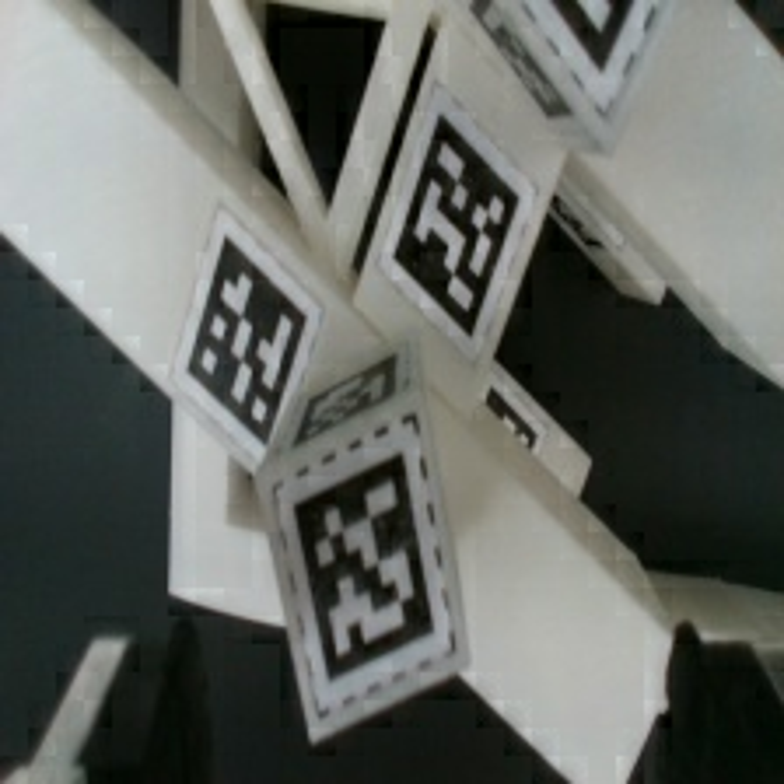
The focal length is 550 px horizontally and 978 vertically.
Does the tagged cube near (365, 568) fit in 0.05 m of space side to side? Yep.
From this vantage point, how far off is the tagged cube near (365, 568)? 0.096 m.
